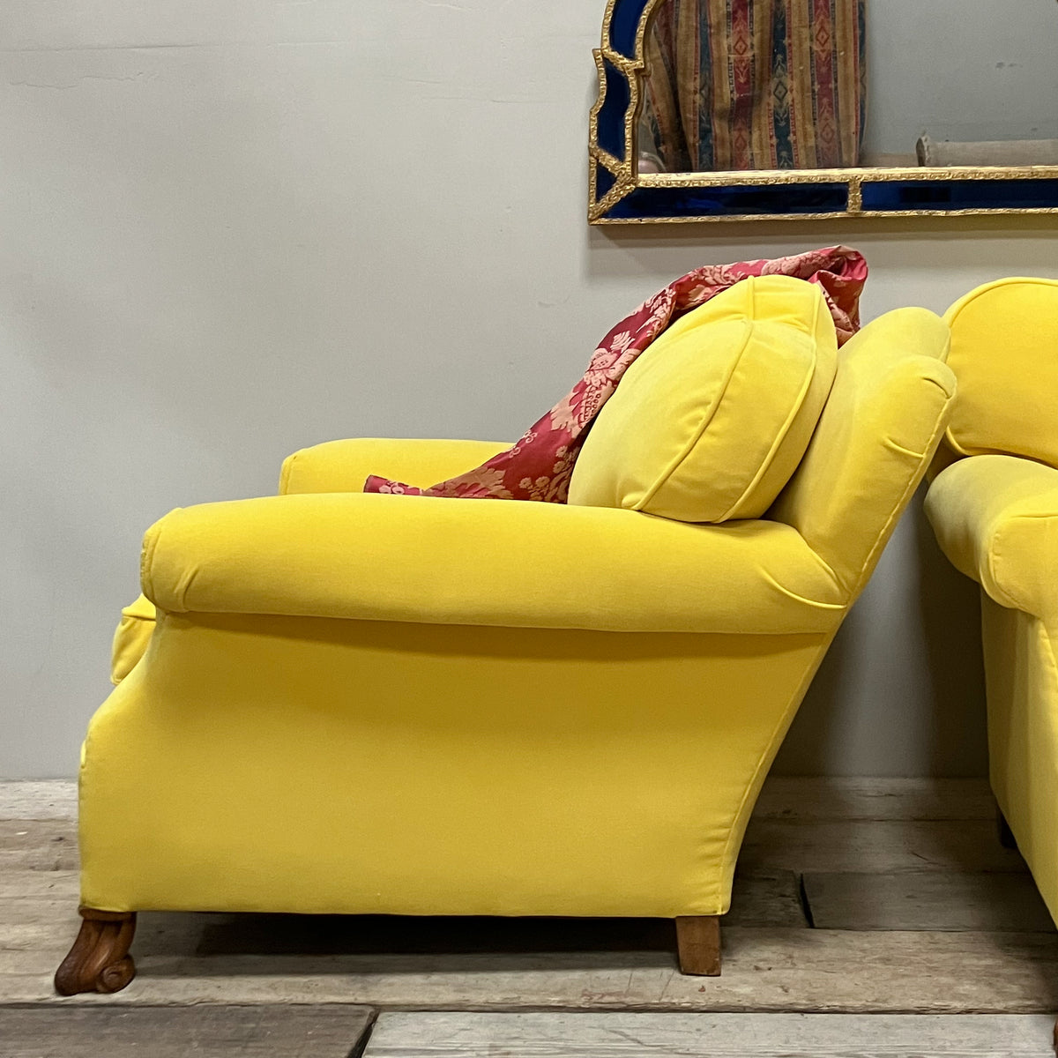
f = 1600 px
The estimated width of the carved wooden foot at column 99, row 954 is 0.08 metres.
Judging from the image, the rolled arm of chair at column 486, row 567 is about 0.70 metres long.
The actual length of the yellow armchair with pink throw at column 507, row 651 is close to 1.06 metres.
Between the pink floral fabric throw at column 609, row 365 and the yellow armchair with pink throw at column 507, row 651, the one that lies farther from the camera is the pink floral fabric throw.
